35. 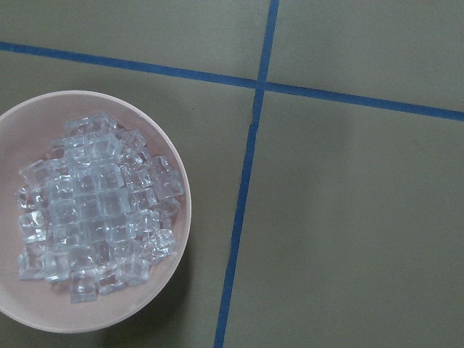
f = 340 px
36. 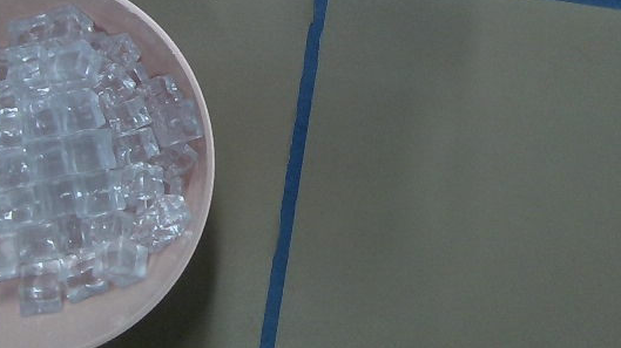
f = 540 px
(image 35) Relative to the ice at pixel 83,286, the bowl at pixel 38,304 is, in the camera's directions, 3.2cm to the left, 0.9cm down and 2.0cm back.
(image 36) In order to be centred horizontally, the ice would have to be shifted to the right.
